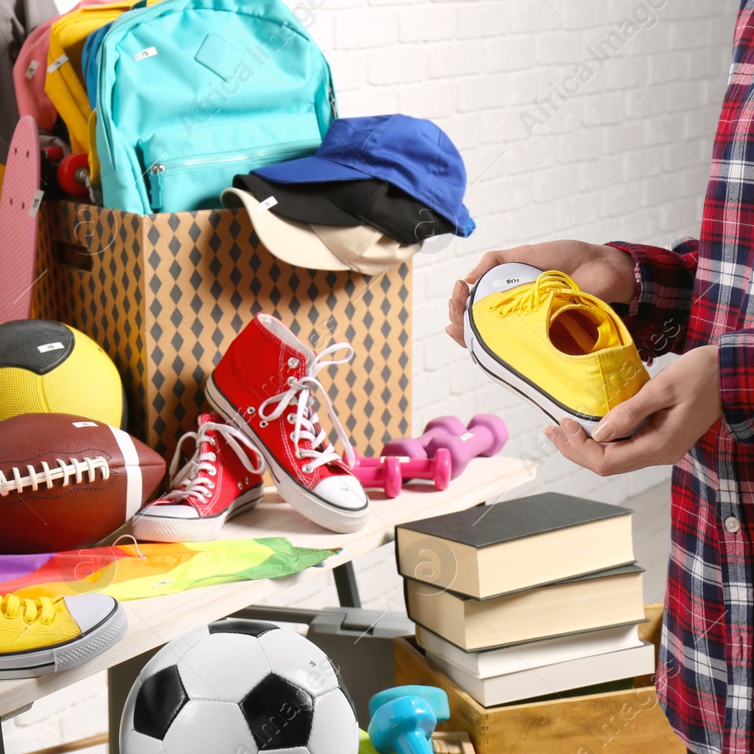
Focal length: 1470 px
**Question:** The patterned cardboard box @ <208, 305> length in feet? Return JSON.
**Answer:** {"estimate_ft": 1.5}

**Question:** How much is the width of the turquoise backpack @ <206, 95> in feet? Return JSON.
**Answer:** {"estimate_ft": 0.9}

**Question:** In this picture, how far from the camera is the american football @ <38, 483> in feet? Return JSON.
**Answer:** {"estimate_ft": 4.8}

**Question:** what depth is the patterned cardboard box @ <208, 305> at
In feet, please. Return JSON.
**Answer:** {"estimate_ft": 5.5}

